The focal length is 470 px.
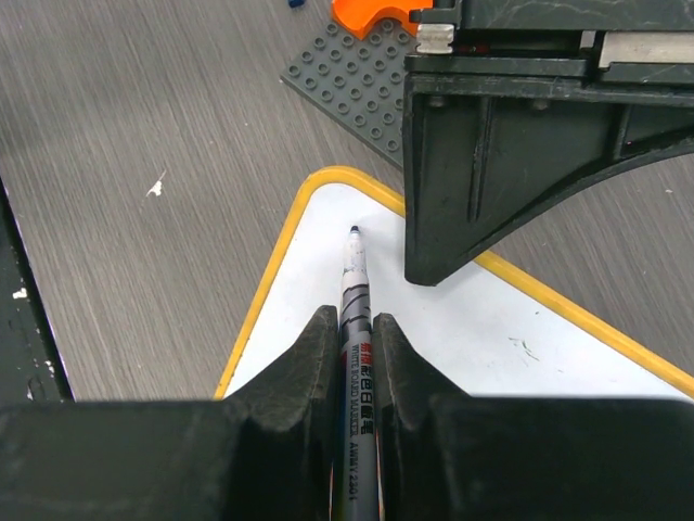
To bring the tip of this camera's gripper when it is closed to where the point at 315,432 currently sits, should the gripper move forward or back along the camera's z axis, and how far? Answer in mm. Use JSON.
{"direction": "back", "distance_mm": 72}

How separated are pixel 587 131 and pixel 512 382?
0.105 m

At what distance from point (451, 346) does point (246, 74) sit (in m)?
0.284

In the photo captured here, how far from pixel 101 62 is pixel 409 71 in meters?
0.328

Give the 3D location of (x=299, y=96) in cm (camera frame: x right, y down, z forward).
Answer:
(-3.7, -13.1, 37.6)

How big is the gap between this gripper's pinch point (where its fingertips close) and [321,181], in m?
0.066

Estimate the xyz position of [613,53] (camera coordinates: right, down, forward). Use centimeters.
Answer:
(6.4, -5.0, 11.0)

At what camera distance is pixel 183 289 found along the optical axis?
1.130 ft

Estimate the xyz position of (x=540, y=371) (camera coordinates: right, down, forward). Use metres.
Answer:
(0.078, 0.045, 0.185)

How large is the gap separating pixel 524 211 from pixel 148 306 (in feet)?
0.918

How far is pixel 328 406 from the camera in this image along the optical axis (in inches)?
3.88

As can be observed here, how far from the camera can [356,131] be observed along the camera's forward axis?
0.367 metres

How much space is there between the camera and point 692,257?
0.377m

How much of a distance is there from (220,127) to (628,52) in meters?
0.311

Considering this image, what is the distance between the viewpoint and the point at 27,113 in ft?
1.175

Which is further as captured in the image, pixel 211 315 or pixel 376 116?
pixel 376 116

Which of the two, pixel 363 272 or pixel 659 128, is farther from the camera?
pixel 363 272

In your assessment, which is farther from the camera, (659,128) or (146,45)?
(146,45)

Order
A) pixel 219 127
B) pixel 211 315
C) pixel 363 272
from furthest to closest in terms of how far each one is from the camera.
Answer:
pixel 219 127 → pixel 211 315 → pixel 363 272

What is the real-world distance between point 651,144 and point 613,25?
0.039 m

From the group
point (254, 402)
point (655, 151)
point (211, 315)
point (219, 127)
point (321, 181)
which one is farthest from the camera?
point (219, 127)

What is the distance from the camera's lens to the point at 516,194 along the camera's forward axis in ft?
0.496

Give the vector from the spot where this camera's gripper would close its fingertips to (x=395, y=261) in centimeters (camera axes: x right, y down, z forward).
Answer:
(1.7, -2.0, 4.6)

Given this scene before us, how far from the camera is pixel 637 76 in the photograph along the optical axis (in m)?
0.111

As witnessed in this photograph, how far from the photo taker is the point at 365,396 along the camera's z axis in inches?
4.32

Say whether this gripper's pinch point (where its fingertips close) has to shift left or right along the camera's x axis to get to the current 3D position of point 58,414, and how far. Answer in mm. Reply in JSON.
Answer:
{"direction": "left", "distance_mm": 25}

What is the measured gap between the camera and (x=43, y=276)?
0.339 m
